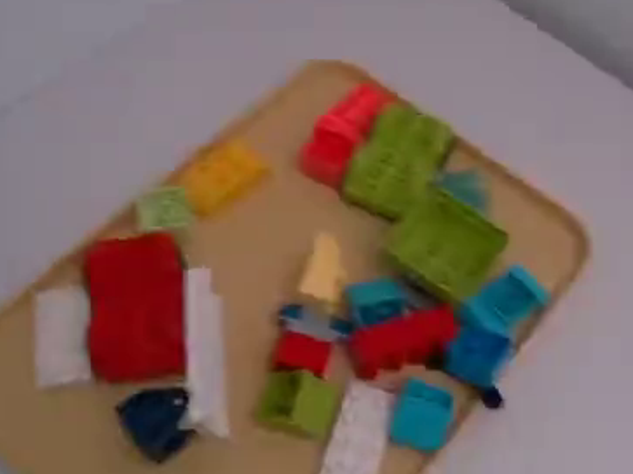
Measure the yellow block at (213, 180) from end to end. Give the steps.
Physical span: about 5.7 cm
Opposite edges: (187, 197), (255, 155)
Apparent span = sqrt((255 - 187)^2 + (197 - 155)^2) = 80 px
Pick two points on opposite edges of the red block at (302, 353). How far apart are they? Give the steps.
Physical span: about 3.1 cm
Opposite edges: (276, 348), (327, 358)
Apparent span = sqrt((327 - 276)^2 + (358 - 348)^2) = 52 px
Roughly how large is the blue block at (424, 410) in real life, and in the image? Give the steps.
Physical span: about 3.9 cm
Opposite edges: (413, 446), (433, 385)
Apparent span = sqrt((433 - 413)^2 + (446 - 385)^2) = 64 px
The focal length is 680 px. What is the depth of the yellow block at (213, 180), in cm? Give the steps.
Depth = focal length * physical span / apparent span = 680 * 5.7 / 80 = 48.5 cm
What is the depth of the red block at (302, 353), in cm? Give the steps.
Depth = focal length * physical span / apparent span = 680 * 3.1 / 52 = 40.5 cm
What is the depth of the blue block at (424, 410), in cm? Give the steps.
Depth = focal length * physical span / apparent span = 680 * 3.9 / 64 = 41.4 cm
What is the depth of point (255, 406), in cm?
41.9
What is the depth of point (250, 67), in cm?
54.8
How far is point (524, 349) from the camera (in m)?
0.46
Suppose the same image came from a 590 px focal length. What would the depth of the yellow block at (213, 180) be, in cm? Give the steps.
Depth = focal length * physical span / apparent span = 590 * 5.7 / 80 = 42.0 cm
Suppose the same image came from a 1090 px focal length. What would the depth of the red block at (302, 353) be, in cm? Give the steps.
Depth = focal length * physical span / apparent span = 1090 * 3.1 / 52 = 65.0 cm
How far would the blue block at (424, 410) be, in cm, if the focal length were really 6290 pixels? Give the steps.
Depth = focal length * physical span / apparent span = 6290 * 3.9 / 64 = 383.3 cm
